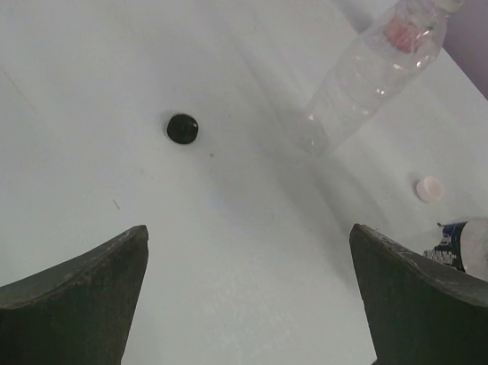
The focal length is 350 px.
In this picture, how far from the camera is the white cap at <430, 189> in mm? 432
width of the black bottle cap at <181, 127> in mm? 29
